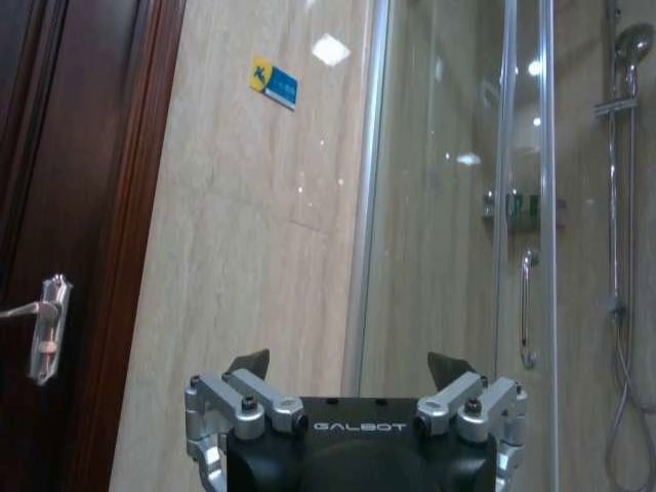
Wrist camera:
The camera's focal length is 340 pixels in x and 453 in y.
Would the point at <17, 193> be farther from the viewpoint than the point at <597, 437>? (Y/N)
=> N.
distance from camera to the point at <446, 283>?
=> About 694 mm.
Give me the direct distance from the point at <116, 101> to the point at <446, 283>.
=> About 731 mm.
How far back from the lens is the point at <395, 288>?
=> About 799 mm.
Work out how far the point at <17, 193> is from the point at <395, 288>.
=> About 753 mm.
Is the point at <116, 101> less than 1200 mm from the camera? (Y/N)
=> Y.
